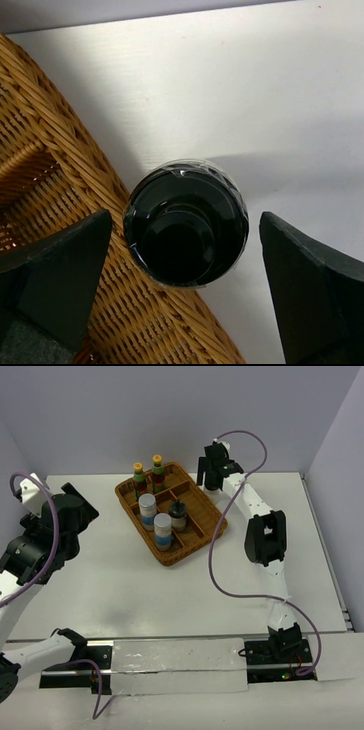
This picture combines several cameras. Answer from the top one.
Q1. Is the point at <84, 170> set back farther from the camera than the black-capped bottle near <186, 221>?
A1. yep

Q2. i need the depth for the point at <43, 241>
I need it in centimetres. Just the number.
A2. 10.4

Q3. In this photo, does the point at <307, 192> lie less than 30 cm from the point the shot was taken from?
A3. yep

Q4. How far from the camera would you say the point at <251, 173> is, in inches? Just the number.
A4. 9.2

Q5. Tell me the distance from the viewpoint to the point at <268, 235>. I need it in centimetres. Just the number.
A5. 12.7

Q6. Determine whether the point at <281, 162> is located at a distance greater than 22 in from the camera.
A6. nope

